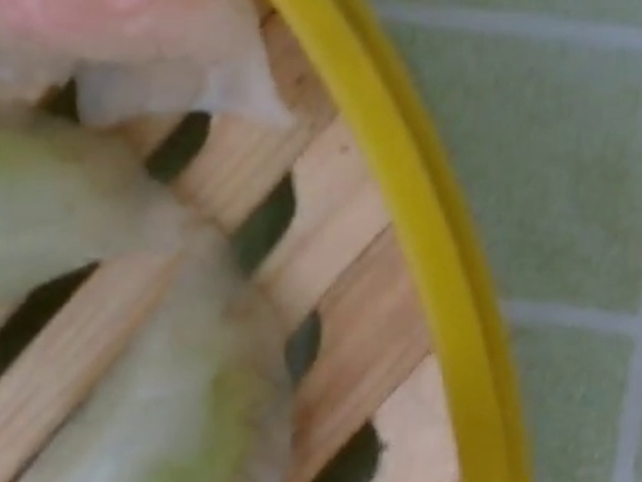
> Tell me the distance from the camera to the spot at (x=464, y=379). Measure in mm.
148
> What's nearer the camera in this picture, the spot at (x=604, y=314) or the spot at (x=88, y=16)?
spot at (x=88, y=16)
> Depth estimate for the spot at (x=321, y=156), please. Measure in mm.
165
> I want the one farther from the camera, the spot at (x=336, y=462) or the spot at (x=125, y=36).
spot at (x=336, y=462)
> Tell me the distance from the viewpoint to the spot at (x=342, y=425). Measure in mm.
167
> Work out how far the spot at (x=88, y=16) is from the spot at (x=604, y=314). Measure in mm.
87
